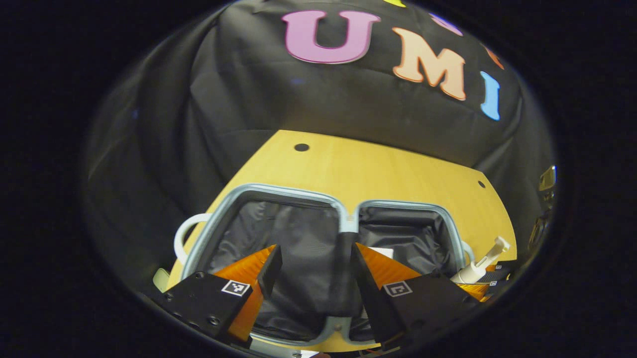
[request] what depth is the suitcase at [293, 193] at
[reply] 10.9 in
[request] what depth is pixel [399, 199] at
[reply] 15.1 in
[request] what depth is pixel [429, 137] at
[reply] 20.4 in
